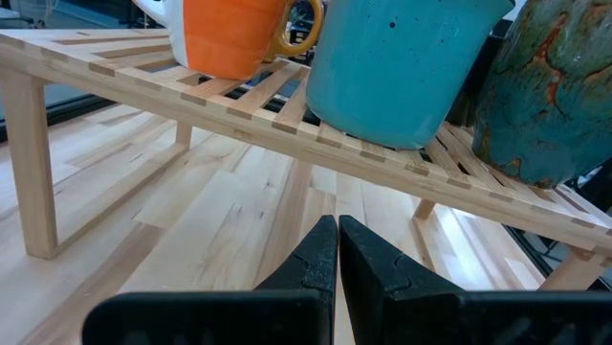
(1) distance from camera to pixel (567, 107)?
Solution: 186mm
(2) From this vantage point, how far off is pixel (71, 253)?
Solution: 264mm
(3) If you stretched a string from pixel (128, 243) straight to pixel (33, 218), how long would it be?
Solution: 77mm
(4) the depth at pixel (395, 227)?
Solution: 474mm
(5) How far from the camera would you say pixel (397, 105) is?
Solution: 186mm
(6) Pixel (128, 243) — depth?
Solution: 292mm
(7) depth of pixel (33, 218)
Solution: 233mm
